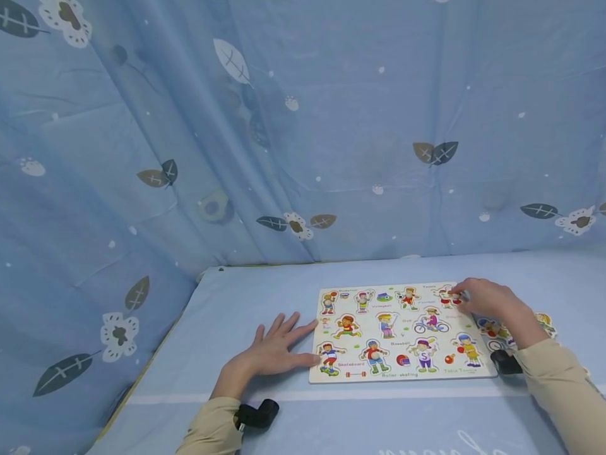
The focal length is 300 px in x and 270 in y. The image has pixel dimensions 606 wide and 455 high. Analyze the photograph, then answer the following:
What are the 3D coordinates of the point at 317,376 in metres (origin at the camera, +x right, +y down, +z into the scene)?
(0.025, 0.270, 0.488)

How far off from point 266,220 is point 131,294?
11.16 inches

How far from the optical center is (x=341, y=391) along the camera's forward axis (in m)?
0.457

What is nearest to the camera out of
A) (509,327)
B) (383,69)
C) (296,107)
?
(509,327)

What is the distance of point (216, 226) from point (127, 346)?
0.998 feet

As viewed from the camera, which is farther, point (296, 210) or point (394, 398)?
point (296, 210)

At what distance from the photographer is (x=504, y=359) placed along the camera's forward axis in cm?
39.8

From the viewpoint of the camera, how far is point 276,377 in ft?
1.653

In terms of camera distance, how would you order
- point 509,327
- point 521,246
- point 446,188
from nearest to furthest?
point 509,327 → point 446,188 → point 521,246

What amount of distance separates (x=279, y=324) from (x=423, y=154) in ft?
1.479

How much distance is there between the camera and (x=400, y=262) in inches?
30.90

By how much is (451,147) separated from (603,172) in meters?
0.303

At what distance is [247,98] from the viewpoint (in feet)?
1.800

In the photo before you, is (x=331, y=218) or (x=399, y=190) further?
(x=331, y=218)

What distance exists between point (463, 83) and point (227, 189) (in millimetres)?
495

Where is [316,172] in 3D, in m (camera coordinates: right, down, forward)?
(0.026, -0.119, 0.578)

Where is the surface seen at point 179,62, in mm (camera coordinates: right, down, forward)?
(-200, -302, 525)

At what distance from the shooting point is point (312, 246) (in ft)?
2.396

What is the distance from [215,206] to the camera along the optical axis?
0.714m

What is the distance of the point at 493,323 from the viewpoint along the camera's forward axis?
0.500 meters

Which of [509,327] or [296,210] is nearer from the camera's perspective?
[509,327]

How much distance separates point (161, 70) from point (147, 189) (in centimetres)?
23.4

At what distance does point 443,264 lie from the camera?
741 millimetres
